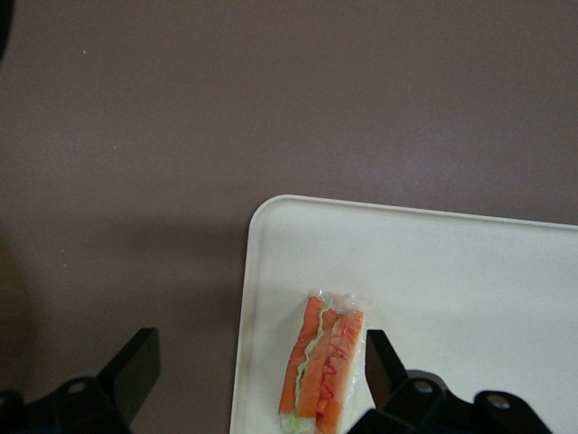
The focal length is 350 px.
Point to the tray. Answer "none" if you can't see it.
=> (452,262)
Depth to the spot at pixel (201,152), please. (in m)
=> 0.32 meters
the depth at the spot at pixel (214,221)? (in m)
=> 0.32 meters
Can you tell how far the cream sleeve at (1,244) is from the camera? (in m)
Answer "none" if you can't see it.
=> none
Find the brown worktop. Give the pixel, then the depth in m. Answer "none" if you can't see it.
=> (180,136), 0.32 meters
